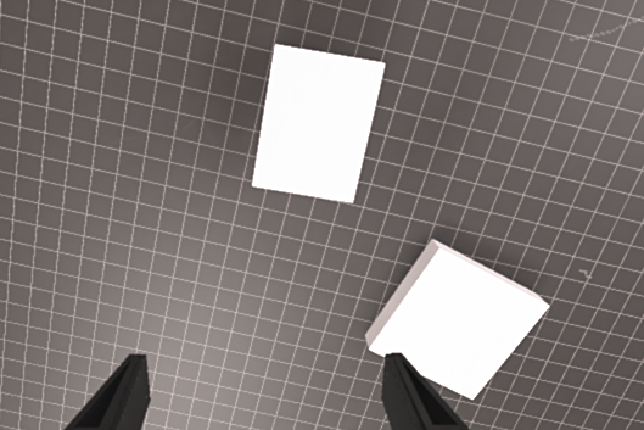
Q: Which way must you shift to be aligned with the block at x=315, y=123: left or right?
A: right
Q: How much farther forward along the gripper's pointing direction is the tile at x=454, y=319 than the fingertips?
A: roughly 4.4 cm
Q: What's the along-axis gap between the gripper tips and the block at x=315, y=123?
A: roughly 1.8 cm
Q: Is my end effector aligned on the tile at x=454, y=319 inside 4.4 cm? Write 1 for yes and 0 for no.
A: 0
Q: How far is the point at x=149, y=54 laterally from where the fingertips are?
A: left 3.8 cm
Q: How much should the hand move in the plane normal to the approach direction to point right at the point at x=620, y=99?
A: right 11.4 cm / up 6.5 cm
Q: Distance the end effector must still advance to draw even with the point at x=620, y=99?
A: roughly 5.1 cm
